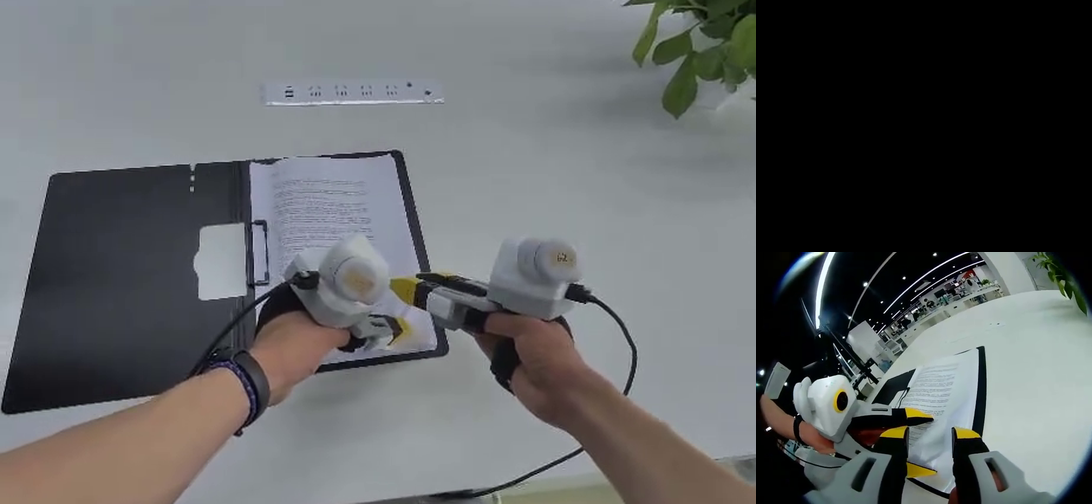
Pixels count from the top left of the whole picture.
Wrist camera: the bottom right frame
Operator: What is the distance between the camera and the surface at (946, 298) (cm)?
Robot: It's 442.1 centimetres away.
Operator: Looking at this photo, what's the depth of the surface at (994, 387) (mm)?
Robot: About 160 millimetres from the camera.
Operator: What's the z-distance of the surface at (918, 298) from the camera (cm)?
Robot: 460.0 centimetres or so.
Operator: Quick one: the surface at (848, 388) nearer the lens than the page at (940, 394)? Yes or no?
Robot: Yes
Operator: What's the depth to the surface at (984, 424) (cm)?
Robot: Maybe 13.0 centimetres.
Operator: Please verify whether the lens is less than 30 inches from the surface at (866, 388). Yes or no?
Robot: No
